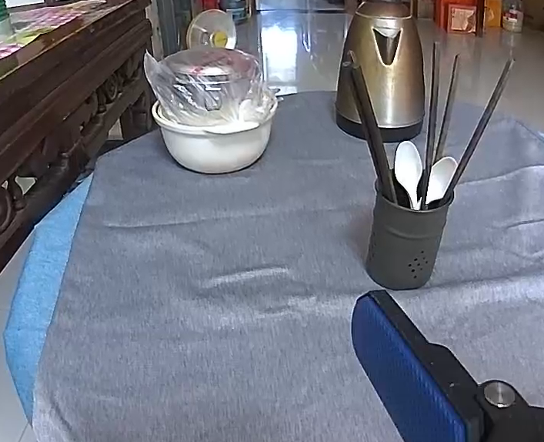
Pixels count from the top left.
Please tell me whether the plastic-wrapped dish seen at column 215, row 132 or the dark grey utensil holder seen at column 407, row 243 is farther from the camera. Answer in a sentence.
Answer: Out of the plastic-wrapped dish seen at column 215, row 132 and the dark grey utensil holder seen at column 407, row 243, the one further from the camera is the plastic-wrapped dish.
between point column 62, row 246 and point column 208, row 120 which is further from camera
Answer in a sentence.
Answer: When point column 62, row 246 and point column 208, row 120 are compared by camera distance, the farther is point column 208, row 120.
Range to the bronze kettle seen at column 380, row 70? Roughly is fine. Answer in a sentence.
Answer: The range from the camera to the bronze kettle seen at column 380, row 70 is 70 centimeters.
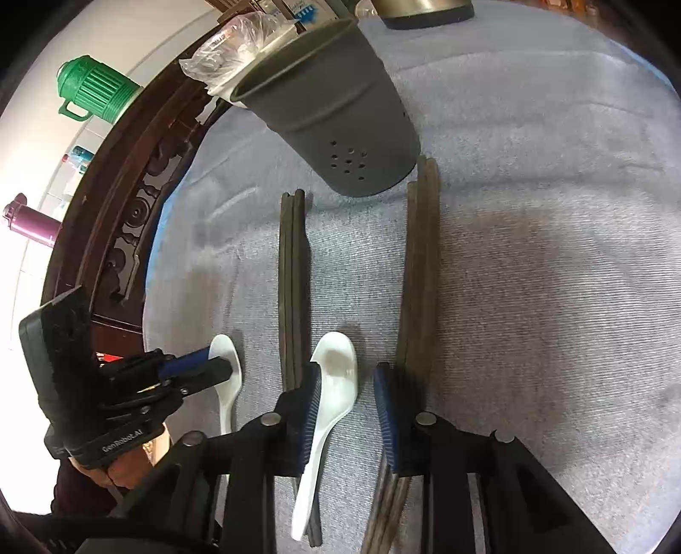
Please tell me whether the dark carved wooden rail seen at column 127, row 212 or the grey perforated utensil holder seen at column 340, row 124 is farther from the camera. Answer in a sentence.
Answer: Out of the dark carved wooden rail seen at column 127, row 212 and the grey perforated utensil holder seen at column 340, row 124, the one further from the camera is the dark carved wooden rail.
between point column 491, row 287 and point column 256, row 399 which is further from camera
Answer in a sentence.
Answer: When point column 491, row 287 and point column 256, row 399 are compared by camera distance, the farther is point column 256, row 399.
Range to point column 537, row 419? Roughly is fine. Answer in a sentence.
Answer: The range from the camera to point column 537, row 419 is 9 centimeters.
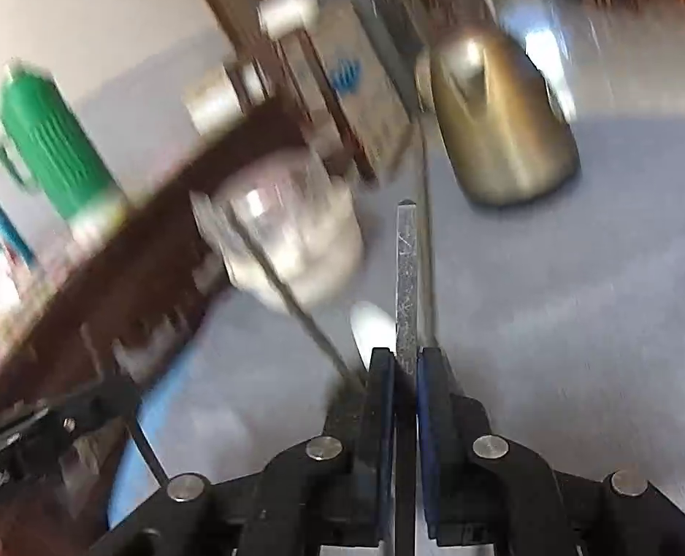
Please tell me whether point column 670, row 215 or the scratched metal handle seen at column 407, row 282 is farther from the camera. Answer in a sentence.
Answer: Out of point column 670, row 215 and the scratched metal handle seen at column 407, row 282, the one further from the camera is point column 670, row 215.
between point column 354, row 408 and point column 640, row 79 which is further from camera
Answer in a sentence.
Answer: When point column 354, row 408 and point column 640, row 79 are compared by camera distance, the farther is point column 640, row 79.
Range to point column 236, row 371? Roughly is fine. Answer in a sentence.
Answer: The range from the camera to point column 236, row 371 is 54 centimeters.
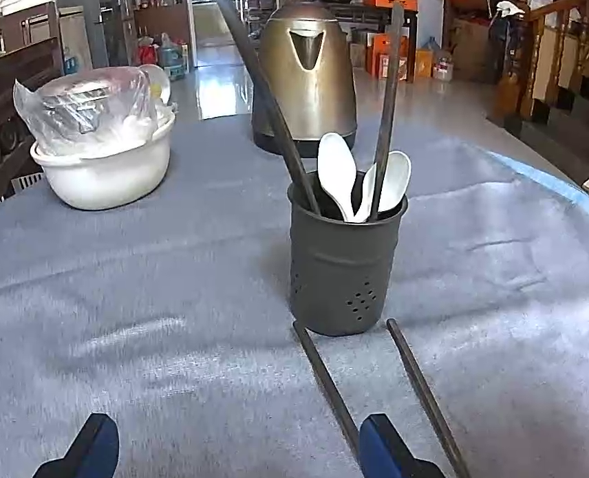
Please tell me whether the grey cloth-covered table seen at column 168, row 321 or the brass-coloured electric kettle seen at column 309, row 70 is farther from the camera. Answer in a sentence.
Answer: Out of the grey cloth-covered table seen at column 168, row 321 and the brass-coloured electric kettle seen at column 309, row 70, the one further from the camera is the brass-coloured electric kettle.
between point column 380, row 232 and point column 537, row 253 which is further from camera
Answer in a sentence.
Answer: When point column 380, row 232 and point column 537, row 253 are compared by camera distance, the farther is point column 537, row 253.
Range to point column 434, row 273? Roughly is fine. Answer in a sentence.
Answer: The range from the camera to point column 434, row 273 is 38 centimeters.
